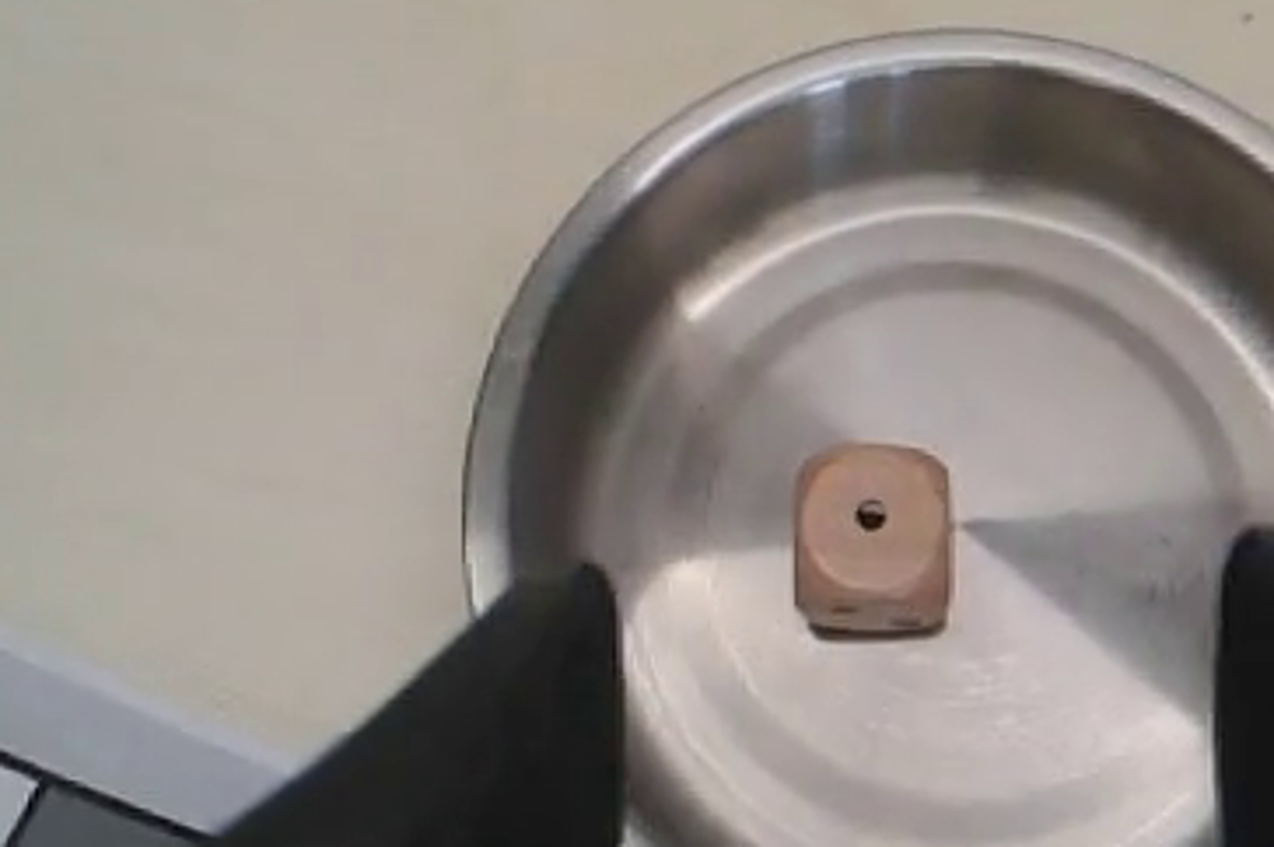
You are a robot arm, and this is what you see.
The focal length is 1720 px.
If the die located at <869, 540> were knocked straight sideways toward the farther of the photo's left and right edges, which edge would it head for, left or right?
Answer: left
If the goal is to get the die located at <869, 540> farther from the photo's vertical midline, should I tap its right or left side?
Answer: left
